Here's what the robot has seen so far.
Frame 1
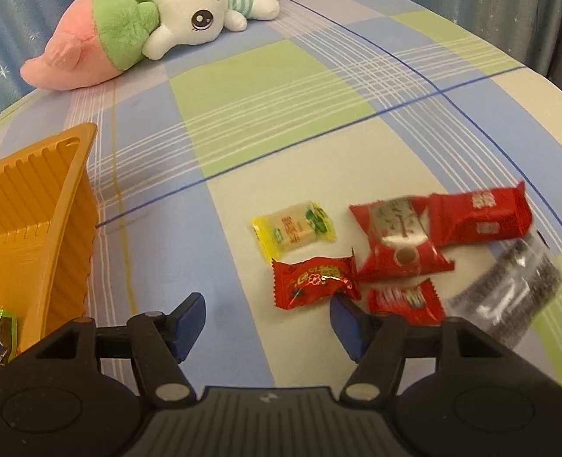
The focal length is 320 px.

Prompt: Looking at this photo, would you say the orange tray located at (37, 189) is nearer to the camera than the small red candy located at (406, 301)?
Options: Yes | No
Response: No

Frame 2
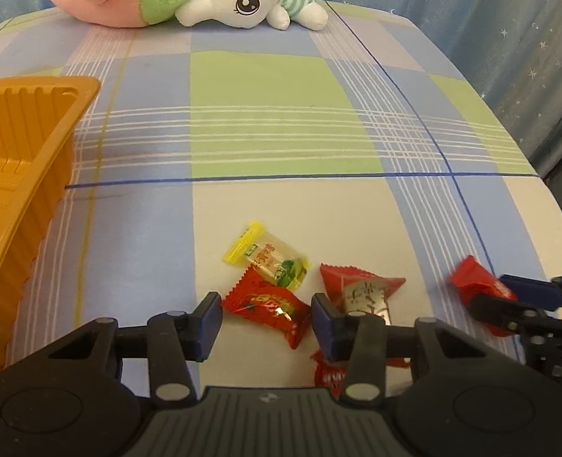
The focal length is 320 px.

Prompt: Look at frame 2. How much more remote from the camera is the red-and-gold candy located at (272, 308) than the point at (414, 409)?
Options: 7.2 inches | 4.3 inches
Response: 4.3 inches

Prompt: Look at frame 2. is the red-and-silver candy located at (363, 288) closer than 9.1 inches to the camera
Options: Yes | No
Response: Yes

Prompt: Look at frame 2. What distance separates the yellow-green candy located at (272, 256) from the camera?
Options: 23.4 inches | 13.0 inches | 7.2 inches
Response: 7.2 inches

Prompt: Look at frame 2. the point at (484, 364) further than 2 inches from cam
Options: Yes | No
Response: Yes

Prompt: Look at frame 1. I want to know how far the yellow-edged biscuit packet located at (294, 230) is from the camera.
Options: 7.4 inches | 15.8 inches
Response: 7.4 inches

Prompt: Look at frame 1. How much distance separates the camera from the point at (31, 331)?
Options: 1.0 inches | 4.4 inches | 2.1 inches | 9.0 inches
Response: 4.4 inches

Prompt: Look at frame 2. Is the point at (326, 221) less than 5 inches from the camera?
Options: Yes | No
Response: No

